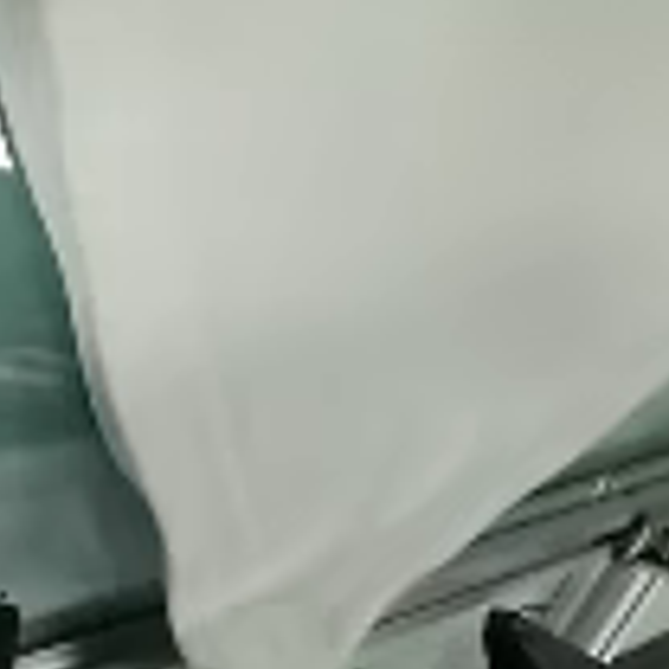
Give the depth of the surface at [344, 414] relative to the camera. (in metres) ~0.311 metres.
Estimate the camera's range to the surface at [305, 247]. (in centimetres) ~26.7 centimetres.
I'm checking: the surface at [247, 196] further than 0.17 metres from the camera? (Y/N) Y.
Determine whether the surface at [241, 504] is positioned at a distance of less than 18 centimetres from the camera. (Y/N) N.
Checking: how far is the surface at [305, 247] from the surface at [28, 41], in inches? ~3.1 inches.
